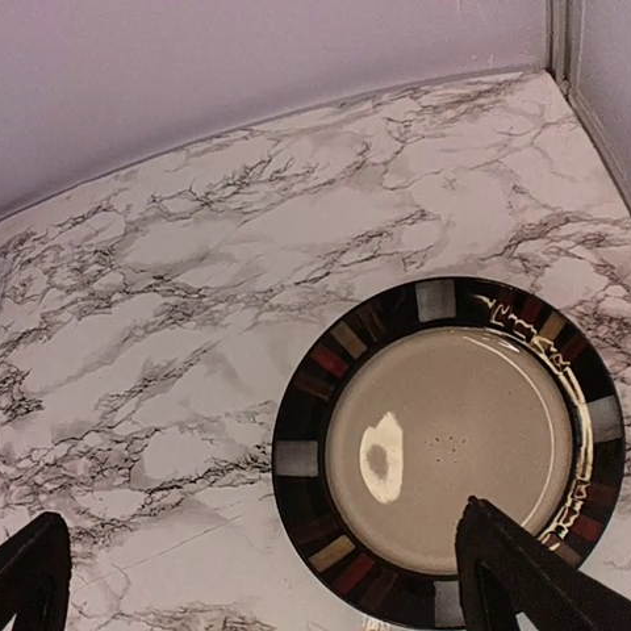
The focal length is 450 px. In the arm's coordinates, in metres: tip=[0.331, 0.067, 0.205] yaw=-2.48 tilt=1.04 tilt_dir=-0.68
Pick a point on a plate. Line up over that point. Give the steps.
Plate: at (448, 391)
Spot straight below the gripper: (372, 544)
Offset right in the picture ~ 0.059 m
Offset up in the picture ~ 0.090 m
Picture right, in the arm's axes = (cos(yaw), sin(yaw)) = (cos(-2.48), sin(-2.48)) = (-0.789, -0.614)
Picture up, in the arm's axes = (-sin(yaw), cos(yaw)) = (0.614, -0.789)
Move = offset right * picture right + offset up * picture up = 0.059 * (-0.789, -0.614) + 0.090 * (0.614, -0.789) = (0.009, -0.107) m
Target = tip + move = (0.331, 0.067) + (0.009, -0.107) = (0.340, -0.040) m
Distance to move = sqrt(0.009**2 + (-0.107)**2) = 0.107 m
Lined up before moving (within 0.02 m)? 0.107 >= 0.02, so no
